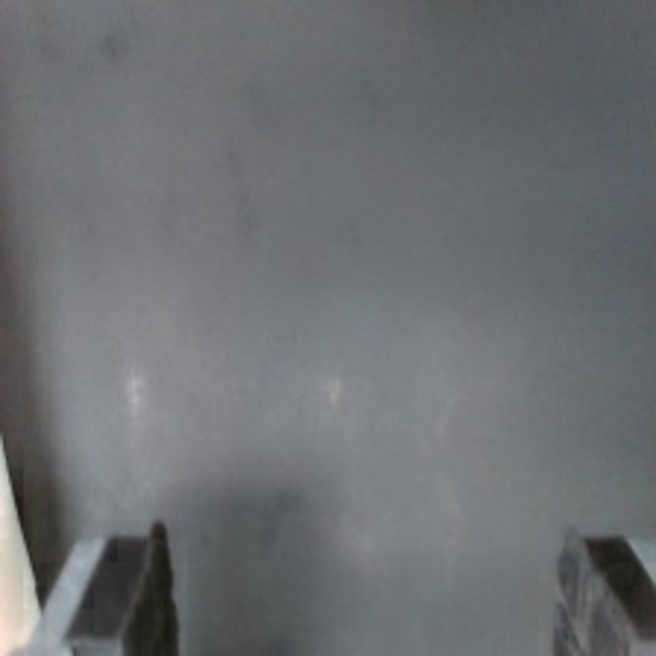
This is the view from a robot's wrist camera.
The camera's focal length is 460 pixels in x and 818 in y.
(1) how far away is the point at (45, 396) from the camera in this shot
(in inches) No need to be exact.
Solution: 6 inches.
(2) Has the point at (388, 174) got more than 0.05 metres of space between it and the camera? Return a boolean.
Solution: True
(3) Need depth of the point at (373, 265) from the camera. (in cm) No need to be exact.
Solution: 14 centimetres.
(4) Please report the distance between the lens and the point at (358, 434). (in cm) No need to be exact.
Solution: 16 centimetres.
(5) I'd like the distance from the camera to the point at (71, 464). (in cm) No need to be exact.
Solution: 17 centimetres.
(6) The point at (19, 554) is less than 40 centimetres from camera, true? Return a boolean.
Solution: True
